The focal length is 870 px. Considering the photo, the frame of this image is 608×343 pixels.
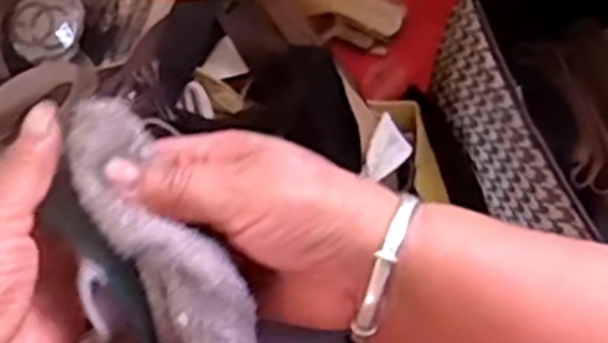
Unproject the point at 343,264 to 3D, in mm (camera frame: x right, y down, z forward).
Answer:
(15, 35, 329)

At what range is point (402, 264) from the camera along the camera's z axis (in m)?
0.327

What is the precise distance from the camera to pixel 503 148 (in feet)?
2.553

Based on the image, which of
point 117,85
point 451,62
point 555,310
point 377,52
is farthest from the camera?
point 377,52

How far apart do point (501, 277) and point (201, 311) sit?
111mm

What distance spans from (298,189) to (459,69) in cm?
55.0

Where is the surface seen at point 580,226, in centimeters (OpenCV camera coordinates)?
(22.2, 4.4, 70.7)

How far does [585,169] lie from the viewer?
2.943ft

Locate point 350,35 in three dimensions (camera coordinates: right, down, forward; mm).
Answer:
(51, -149, 966)

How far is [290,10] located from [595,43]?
334 mm

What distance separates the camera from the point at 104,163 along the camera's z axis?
32.6 centimetres

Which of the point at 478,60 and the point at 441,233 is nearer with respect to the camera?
the point at 441,233

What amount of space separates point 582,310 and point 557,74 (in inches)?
26.52

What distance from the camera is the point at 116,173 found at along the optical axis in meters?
0.327

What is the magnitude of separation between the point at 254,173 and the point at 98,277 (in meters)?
0.069

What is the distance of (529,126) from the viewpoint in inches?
28.61

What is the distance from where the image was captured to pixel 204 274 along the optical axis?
0.311m

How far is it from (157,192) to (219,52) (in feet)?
1.575

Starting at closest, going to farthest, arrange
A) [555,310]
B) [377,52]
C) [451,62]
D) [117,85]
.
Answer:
1. [555,310]
2. [117,85]
3. [451,62]
4. [377,52]

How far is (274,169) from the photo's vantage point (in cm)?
32.8

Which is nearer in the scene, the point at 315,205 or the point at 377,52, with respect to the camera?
the point at 315,205

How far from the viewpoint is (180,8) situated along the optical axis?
75.9 centimetres

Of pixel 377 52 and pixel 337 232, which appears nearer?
pixel 337 232
